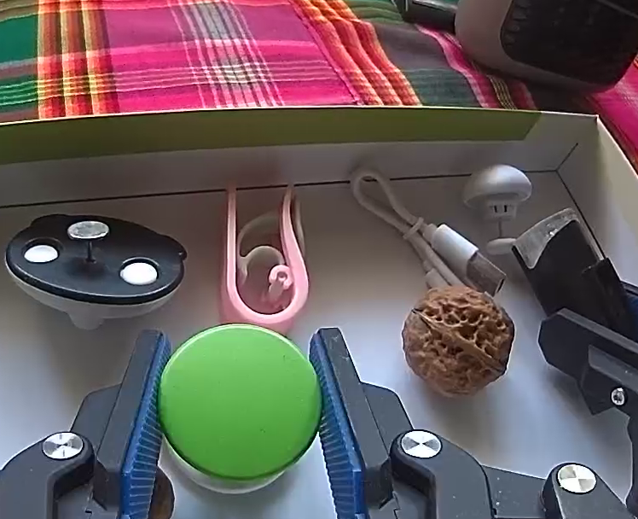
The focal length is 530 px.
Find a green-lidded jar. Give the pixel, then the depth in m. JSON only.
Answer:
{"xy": [239, 404], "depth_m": 0.100}

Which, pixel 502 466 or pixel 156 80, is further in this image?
pixel 156 80

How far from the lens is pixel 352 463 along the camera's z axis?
8.0 cm

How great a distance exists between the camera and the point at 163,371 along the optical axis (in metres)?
0.100

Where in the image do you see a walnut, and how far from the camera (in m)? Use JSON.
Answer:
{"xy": [458, 340], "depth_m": 0.133}

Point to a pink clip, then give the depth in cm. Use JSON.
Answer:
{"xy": [264, 263], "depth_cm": 13.9}

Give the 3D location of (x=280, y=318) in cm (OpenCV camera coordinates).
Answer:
(-0.9, 1.5, 12.9)

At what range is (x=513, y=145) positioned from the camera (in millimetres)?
192

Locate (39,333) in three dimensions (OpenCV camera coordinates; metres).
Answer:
(-0.073, 0.021, 0.125)

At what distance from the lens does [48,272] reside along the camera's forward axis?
0.370ft

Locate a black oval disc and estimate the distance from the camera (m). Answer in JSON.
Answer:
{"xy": [94, 267], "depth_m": 0.119}

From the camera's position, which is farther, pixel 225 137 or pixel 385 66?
pixel 385 66

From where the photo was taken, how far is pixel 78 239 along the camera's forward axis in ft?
0.400

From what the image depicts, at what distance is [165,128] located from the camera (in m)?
0.136

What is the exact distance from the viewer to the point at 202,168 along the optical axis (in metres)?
0.152

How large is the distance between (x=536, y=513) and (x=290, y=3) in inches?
9.74

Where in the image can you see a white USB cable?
(435,237)

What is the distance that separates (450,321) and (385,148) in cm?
6.4

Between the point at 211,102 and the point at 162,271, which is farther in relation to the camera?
the point at 211,102

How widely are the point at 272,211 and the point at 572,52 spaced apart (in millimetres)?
192

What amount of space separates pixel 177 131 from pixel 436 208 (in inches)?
3.79

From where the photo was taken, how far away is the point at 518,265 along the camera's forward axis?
185 millimetres
